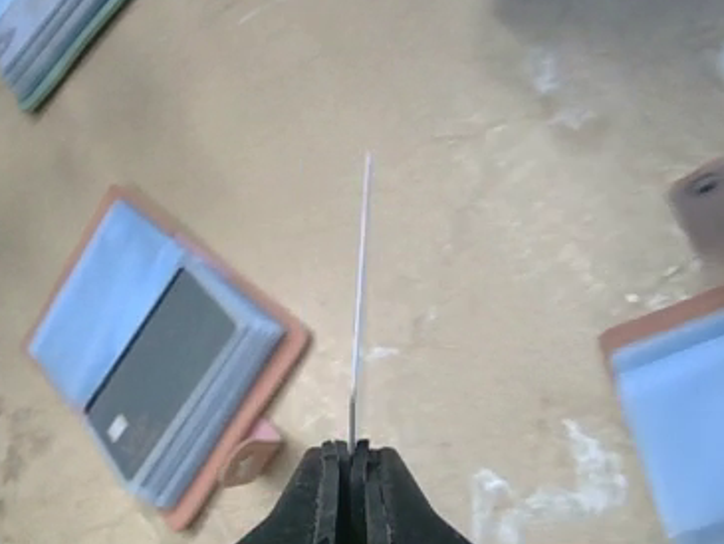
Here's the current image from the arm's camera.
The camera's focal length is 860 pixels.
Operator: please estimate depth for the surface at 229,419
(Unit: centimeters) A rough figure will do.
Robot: From the viewpoint of this photo, the surface at 229,419 is 37 cm away.
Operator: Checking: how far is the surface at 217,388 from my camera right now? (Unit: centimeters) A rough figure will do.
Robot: The surface at 217,388 sits 37 cm from the camera.
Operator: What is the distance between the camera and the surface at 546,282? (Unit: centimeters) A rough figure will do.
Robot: The z-distance from the camera to the surface at 546,282 is 32 cm.
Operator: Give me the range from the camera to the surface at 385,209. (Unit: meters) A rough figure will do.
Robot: Measured from the camera, the surface at 385,209 is 0.37 m away.
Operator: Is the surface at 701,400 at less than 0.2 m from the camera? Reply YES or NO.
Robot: NO
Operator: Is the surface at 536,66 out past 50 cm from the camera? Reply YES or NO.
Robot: NO
